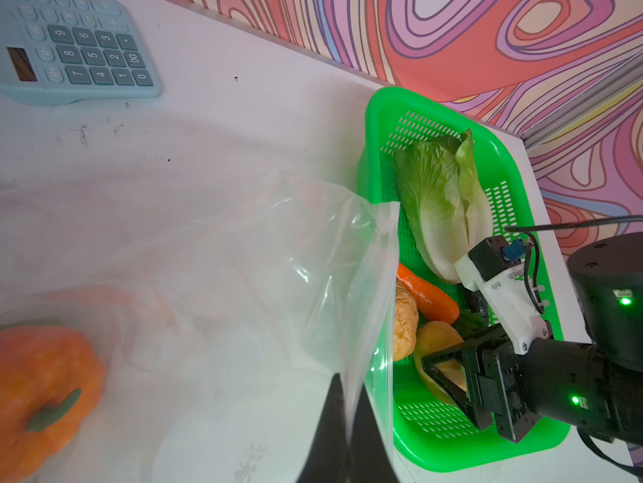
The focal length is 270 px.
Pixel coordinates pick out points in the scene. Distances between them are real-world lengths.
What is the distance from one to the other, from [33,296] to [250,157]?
0.716 feet

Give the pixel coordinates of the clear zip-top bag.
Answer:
(249, 250)

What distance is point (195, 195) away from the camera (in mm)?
297

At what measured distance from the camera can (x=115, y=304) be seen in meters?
0.24

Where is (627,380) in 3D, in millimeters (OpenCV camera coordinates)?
(188, 80, 150)

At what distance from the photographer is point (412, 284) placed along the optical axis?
323 mm

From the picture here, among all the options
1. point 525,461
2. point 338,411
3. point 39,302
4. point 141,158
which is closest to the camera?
point 338,411

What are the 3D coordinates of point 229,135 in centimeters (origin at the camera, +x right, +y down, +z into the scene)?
(-10.9, -11.9, 33.3)

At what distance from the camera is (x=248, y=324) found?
0.898 feet

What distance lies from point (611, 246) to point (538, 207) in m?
0.50

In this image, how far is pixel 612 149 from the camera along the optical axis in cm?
51.5

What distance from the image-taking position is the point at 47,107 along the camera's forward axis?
0.27 metres

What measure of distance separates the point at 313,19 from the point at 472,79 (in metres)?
0.33

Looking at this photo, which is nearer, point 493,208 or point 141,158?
point 141,158

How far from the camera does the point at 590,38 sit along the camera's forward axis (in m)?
0.44

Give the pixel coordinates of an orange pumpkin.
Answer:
[19,397]

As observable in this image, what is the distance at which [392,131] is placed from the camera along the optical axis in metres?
0.37

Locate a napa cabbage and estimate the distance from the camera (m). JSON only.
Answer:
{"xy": [440, 200], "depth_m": 0.326}

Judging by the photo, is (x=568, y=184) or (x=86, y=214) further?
(x=568, y=184)

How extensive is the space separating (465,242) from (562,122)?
1.835 ft
